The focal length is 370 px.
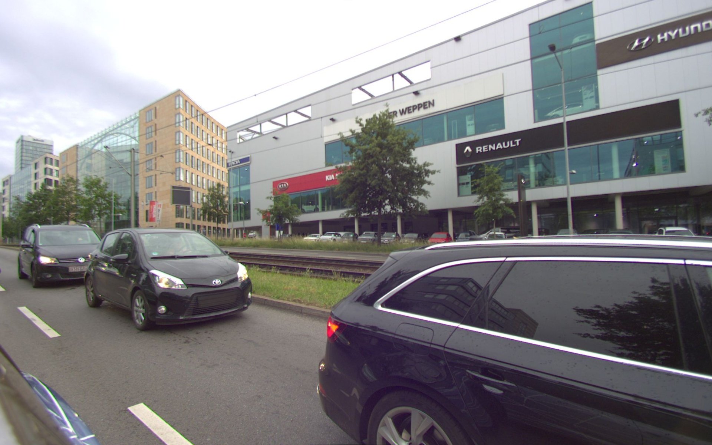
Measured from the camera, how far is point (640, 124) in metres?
27.5

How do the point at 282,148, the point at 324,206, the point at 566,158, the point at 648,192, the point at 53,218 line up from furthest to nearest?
the point at 53,218, the point at 324,206, the point at 282,148, the point at 648,192, the point at 566,158

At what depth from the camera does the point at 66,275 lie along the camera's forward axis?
955cm

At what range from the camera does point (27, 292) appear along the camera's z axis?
895 centimetres

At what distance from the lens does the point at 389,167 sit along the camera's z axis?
27.8m

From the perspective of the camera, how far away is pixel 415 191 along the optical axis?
31055mm

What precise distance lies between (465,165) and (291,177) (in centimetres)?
2507

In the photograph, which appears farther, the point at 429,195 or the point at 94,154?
the point at 429,195

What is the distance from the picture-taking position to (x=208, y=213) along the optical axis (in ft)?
146

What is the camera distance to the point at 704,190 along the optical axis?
1144 inches

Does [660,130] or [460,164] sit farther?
[460,164]

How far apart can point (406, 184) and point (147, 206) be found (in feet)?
219

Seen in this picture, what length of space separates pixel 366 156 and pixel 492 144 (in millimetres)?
13329

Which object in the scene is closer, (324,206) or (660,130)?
(660,130)

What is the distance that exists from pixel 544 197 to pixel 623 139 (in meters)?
6.76

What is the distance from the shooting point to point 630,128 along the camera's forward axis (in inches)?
1095

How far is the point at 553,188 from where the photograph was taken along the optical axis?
3109 centimetres

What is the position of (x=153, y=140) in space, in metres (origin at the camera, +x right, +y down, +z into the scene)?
(-41.02, -16.35, 77.02)

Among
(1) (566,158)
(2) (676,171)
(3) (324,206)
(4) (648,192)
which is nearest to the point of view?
(1) (566,158)

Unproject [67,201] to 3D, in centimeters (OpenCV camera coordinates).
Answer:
(-5907, -409, 7728)

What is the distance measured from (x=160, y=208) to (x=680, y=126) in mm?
72645

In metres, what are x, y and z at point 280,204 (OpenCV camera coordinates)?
(-7.04, -1.68, 37.28)

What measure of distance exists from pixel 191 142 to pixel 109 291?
77467 millimetres
